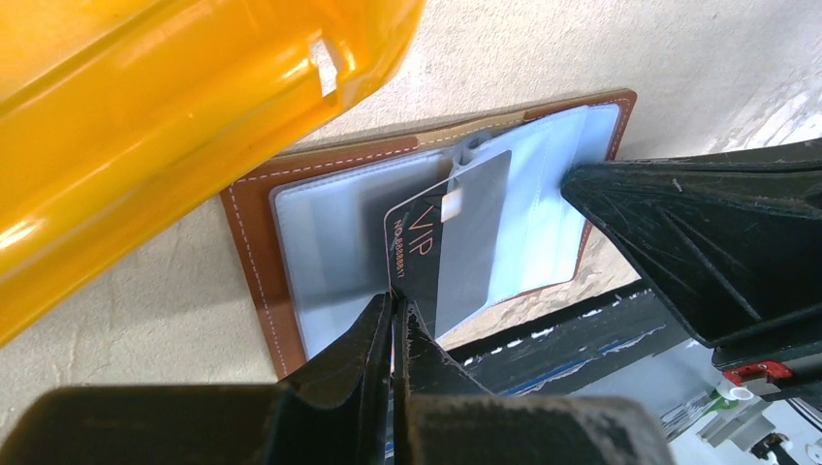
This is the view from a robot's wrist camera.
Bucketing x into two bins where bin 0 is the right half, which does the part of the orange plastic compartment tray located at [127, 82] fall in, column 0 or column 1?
column 1
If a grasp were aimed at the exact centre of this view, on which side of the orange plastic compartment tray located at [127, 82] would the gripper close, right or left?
right
